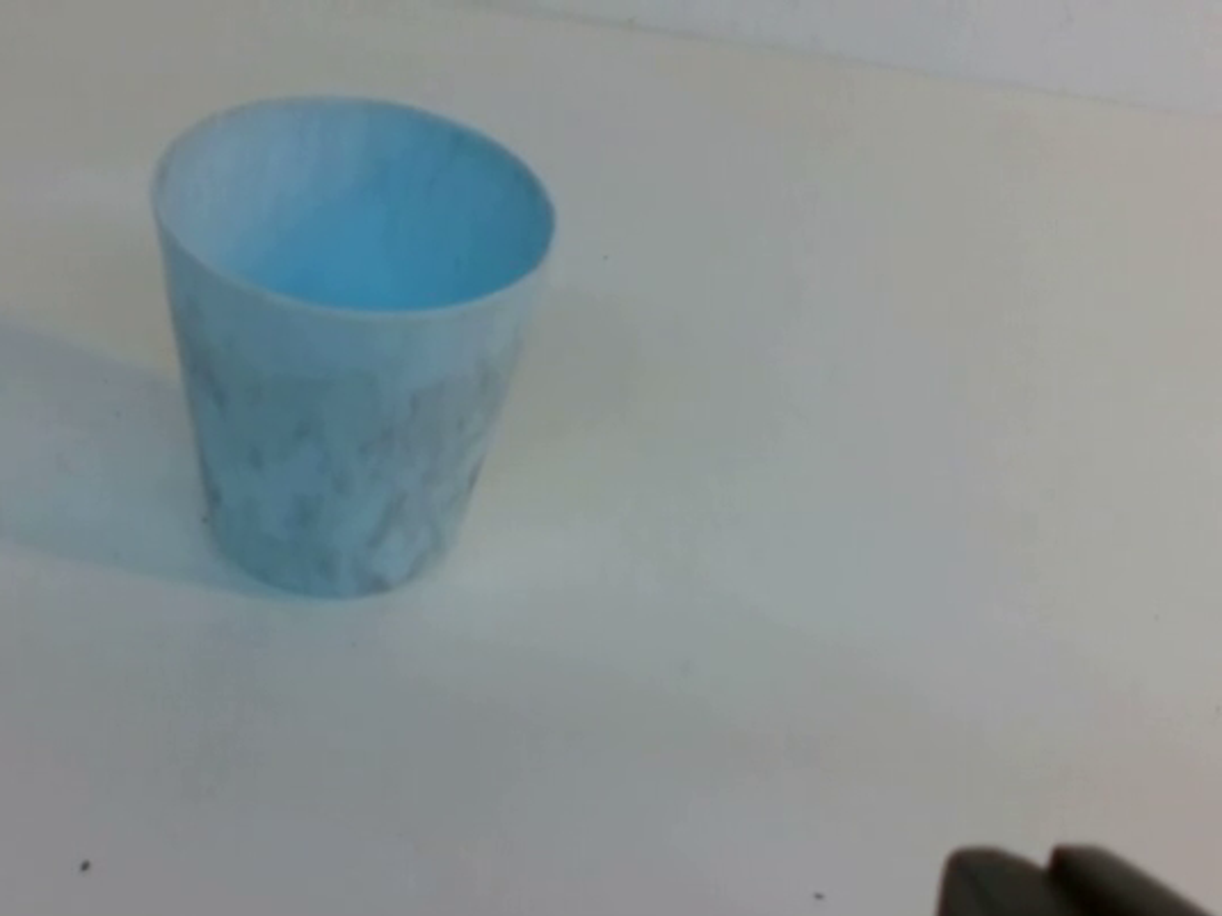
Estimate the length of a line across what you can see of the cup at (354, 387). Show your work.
Physical span ≈ 10.9 cm
Edges: (354, 99), (354, 597)
Apparent span = 597 - 99 = 498 px
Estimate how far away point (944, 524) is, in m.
0.371
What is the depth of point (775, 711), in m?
0.317
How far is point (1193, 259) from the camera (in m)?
0.490
